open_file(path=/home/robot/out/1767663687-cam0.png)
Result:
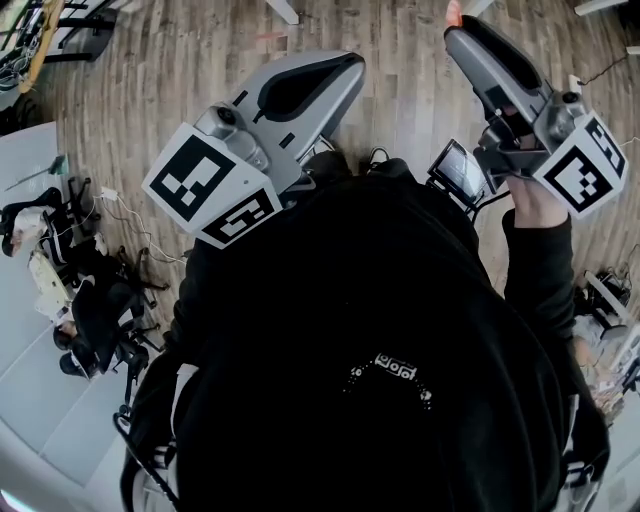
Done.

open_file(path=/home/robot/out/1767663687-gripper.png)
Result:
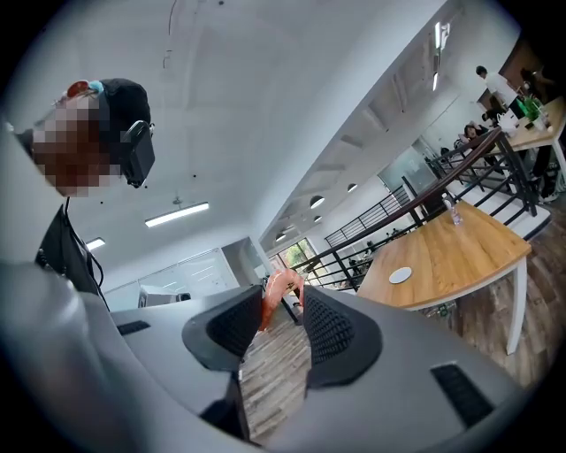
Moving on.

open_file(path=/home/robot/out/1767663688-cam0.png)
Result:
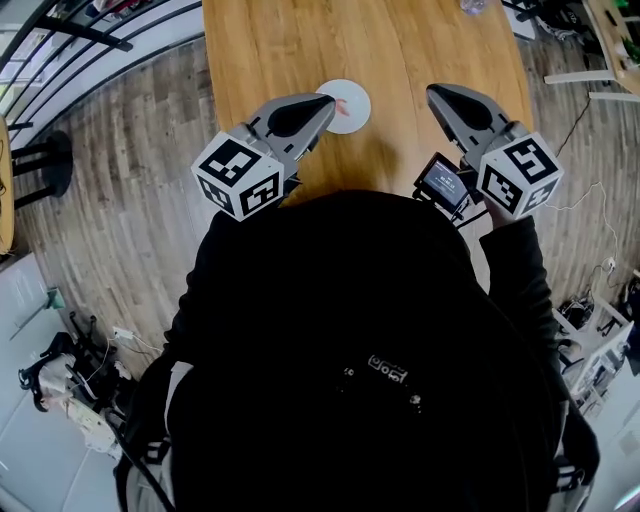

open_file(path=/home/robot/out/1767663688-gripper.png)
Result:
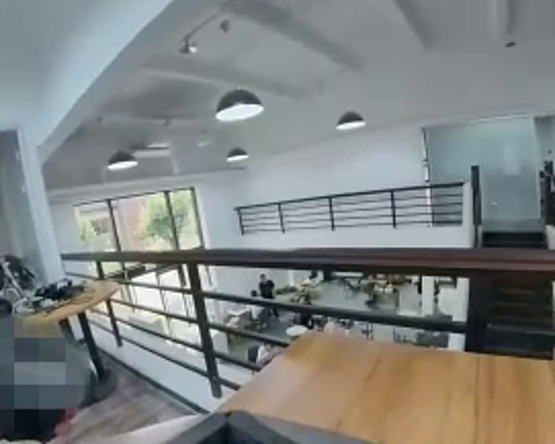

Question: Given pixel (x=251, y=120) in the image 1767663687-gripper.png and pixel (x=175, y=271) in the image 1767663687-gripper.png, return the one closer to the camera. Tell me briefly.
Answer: Pixel (x=251, y=120) in the image 1767663687-gripper.png is in front.

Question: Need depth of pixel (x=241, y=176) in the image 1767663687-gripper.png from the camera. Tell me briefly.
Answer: The depth is 269 centimetres.

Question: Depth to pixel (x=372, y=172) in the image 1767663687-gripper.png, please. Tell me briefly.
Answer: 455 centimetres or so.

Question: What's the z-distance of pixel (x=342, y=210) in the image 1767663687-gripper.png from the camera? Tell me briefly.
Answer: Around 607 centimetres.

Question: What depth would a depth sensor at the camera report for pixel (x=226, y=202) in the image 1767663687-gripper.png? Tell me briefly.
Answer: 308 centimetres.

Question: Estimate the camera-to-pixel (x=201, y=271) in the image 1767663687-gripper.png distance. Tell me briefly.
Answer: Close to 231 centimetres.

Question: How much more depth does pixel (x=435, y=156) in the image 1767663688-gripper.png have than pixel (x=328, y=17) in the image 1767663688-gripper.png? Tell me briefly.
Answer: Roughly 185 centimetres.

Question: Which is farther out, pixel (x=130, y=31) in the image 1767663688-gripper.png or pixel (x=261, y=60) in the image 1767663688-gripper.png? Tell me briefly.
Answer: Looks like pixel (x=261, y=60) in the image 1767663688-gripper.png.

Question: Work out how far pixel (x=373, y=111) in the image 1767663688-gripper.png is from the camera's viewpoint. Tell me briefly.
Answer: Looks like 509 centimetres.

